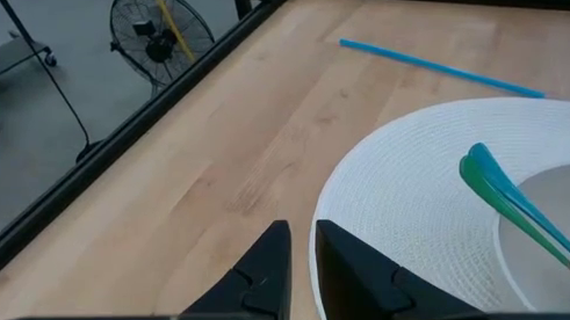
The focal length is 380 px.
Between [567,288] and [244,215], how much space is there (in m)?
0.247

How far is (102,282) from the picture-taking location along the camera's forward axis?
315mm

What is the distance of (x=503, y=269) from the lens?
0.689ft

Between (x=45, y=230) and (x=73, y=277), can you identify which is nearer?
(x=73, y=277)

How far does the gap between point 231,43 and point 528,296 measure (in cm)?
48.0

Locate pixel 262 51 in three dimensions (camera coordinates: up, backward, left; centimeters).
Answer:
(16.1, -56.0, 3.3)

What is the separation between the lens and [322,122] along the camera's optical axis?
42.9 centimetres

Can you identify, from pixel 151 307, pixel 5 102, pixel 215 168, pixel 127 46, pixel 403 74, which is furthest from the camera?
pixel 5 102

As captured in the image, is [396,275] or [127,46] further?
[127,46]

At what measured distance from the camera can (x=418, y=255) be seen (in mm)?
299

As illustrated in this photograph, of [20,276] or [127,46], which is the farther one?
[127,46]

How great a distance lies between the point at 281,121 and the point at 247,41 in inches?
8.23

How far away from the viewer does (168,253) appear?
0.329m

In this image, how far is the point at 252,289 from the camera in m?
0.066

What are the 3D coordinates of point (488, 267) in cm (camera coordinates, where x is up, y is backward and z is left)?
(-8.0, -28.5, -15.1)

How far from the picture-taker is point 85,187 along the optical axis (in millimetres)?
397

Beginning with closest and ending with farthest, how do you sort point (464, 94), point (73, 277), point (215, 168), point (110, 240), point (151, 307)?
point (151, 307)
point (73, 277)
point (110, 240)
point (215, 168)
point (464, 94)

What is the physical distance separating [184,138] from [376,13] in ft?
1.194

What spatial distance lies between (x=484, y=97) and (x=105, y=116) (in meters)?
1.990

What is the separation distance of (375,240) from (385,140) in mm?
119

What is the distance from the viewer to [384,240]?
1.022 feet

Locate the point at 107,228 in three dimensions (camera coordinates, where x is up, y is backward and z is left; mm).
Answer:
(-68, -357, 174)

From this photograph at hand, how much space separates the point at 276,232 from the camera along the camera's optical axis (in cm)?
9.7
